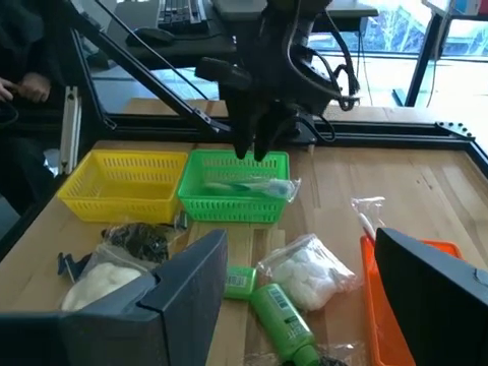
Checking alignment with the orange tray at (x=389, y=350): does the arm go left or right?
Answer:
That's right.
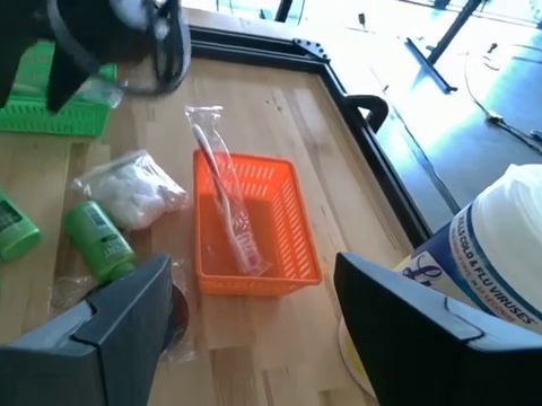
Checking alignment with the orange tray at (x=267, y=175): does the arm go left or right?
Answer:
That's right.
